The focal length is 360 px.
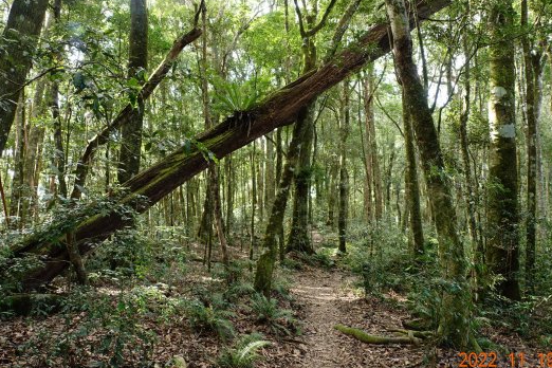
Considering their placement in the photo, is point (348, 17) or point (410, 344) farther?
point (348, 17)

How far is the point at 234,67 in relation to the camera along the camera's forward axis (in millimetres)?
18130

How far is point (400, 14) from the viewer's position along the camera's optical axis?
5.85 m

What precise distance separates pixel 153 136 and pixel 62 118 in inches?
408

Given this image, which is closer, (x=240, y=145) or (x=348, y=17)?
(x=240, y=145)

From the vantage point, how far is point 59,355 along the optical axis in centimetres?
375

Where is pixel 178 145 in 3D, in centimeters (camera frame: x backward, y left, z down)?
(-394, 106, -42)

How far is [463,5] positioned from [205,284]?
8104 millimetres

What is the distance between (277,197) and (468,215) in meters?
4.17

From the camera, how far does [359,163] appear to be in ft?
110

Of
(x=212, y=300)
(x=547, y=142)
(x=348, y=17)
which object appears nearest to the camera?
(x=212, y=300)

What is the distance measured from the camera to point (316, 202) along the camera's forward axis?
106ft

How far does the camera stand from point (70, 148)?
1430 cm

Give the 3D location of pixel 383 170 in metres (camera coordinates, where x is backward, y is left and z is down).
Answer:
(-33.69, -10.06, -1.22)

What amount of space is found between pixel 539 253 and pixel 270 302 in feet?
21.0

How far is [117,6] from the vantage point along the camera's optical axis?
1276 cm

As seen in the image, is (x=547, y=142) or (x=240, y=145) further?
(x=547, y=142)

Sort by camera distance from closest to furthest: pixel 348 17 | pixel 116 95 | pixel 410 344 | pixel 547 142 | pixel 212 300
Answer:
1. pixel 116 95
2. pixel 410 344
3. pixel 212 300
4. pixel 348 17
5. pixel 547 142

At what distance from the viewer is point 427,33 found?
8.47 meters

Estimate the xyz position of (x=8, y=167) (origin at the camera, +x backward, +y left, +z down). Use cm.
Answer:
(-2202, 1618, -98)

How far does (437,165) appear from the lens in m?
5.54

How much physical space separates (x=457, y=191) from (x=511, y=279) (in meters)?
2.61

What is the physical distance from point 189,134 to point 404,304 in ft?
22.8
